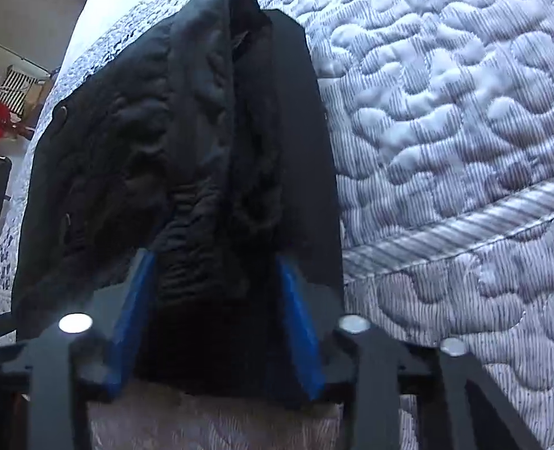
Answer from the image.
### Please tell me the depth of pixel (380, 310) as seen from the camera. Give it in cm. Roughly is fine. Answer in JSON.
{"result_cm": 16}

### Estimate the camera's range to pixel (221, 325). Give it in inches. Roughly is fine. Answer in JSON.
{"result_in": 5}

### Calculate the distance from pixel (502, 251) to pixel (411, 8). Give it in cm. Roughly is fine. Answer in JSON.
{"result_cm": 14}

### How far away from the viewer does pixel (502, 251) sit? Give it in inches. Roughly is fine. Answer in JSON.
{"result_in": 5}

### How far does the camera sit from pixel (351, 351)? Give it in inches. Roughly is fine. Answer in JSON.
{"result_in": 3}

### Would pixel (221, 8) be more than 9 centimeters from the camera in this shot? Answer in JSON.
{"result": true}

